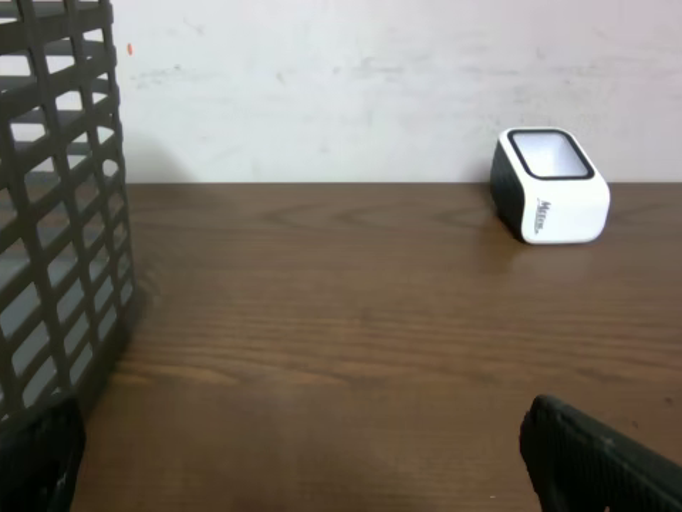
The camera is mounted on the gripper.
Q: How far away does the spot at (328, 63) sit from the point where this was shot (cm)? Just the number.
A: 52.4
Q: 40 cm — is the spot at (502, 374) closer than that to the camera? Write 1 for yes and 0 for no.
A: 1
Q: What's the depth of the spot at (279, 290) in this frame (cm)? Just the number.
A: 40.9
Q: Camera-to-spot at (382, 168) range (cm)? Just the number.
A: 60.1
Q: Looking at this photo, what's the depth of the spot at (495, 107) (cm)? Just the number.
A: 56.7
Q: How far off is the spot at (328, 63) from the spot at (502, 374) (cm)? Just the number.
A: 37.8
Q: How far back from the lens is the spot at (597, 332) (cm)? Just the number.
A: 38.4
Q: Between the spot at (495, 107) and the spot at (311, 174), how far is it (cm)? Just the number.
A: 23.4
